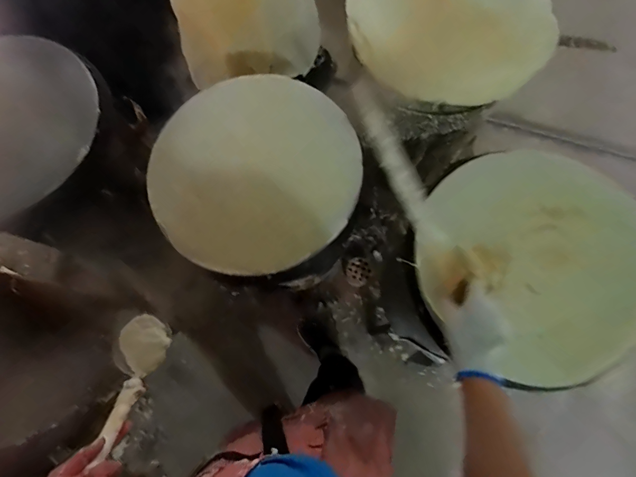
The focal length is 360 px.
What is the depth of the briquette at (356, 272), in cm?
133.7
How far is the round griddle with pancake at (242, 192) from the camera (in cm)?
67.3
